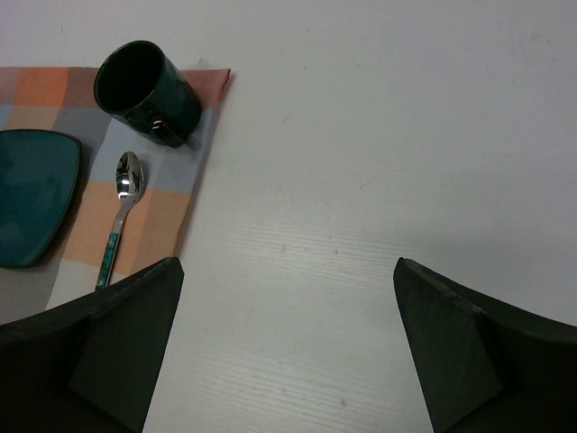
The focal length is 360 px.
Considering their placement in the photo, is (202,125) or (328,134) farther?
(202,125)

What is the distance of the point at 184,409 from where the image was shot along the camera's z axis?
337 millimetres

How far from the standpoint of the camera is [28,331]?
0.235 ft

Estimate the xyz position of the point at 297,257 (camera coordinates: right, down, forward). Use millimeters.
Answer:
(12, 41, 346)

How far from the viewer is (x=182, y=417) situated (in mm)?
335

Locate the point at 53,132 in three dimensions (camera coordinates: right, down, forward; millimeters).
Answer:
(-310, -111, 471)

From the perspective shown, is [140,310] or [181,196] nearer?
[140,310]

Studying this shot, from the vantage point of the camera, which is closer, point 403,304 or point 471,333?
point 471,333

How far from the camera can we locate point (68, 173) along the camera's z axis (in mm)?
442

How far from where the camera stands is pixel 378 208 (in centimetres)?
33.6

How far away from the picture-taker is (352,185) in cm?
35.0

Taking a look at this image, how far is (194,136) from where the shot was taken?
1.374 ft

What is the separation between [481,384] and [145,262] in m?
0.371

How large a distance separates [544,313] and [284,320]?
0.213 meters

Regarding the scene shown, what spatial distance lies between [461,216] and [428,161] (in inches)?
2.36

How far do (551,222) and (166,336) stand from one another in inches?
12.28

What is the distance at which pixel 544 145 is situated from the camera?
309 millimetres

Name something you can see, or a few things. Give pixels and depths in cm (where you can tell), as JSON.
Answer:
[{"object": "spoon", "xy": [123, 207], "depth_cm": 41.9}, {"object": "mug", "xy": [149, 90]}]
